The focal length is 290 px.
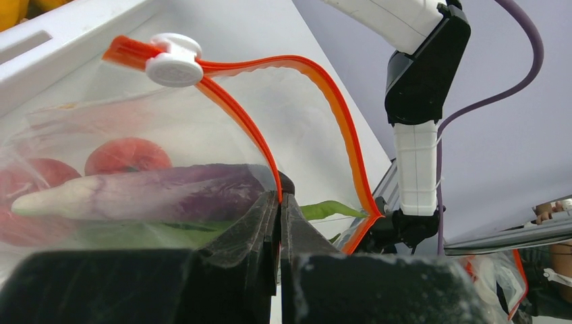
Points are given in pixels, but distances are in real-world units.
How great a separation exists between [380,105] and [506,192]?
0.394 meters

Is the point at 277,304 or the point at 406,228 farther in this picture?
the point at 406,228

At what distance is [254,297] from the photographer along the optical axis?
0.064 m

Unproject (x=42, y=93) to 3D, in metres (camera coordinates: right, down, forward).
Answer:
(-0.254, -0.074, 0.296)

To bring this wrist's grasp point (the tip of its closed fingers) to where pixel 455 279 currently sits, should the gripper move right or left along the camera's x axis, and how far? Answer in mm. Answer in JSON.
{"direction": "right", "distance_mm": 23}

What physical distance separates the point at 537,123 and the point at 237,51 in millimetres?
677

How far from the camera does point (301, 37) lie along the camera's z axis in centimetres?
71.1

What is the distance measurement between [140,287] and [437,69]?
0.362 m

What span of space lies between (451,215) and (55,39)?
0.933m

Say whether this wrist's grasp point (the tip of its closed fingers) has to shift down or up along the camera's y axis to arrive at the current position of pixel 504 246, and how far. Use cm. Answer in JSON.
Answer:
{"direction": "down", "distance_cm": 19.5}

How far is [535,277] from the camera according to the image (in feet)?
4.108

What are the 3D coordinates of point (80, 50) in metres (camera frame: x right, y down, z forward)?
(-0.200, -0.110, 0.276)

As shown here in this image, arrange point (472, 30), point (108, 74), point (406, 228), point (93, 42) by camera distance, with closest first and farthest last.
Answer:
point (93, 42), point (108, 74), point (406, 228), point (472, 30)

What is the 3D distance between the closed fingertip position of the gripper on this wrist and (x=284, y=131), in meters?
0.413

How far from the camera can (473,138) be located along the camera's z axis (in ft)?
2.393

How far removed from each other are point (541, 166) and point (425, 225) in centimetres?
42.3

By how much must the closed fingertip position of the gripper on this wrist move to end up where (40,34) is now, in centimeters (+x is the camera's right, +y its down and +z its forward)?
(-15.1, -9.8, 3.0)

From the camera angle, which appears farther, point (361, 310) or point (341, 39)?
point (341, 39)

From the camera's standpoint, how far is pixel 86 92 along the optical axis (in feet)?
1.071

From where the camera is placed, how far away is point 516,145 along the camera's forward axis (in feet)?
2.275

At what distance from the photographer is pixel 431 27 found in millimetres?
299

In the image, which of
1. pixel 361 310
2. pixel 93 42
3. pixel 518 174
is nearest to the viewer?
pixel 361 310

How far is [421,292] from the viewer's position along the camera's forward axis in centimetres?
3.1

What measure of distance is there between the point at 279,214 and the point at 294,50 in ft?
2.033

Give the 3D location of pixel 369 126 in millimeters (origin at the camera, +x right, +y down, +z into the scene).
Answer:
(213, -105, 787)

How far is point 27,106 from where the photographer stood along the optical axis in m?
0.283

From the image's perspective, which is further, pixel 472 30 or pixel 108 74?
pixel 472 30
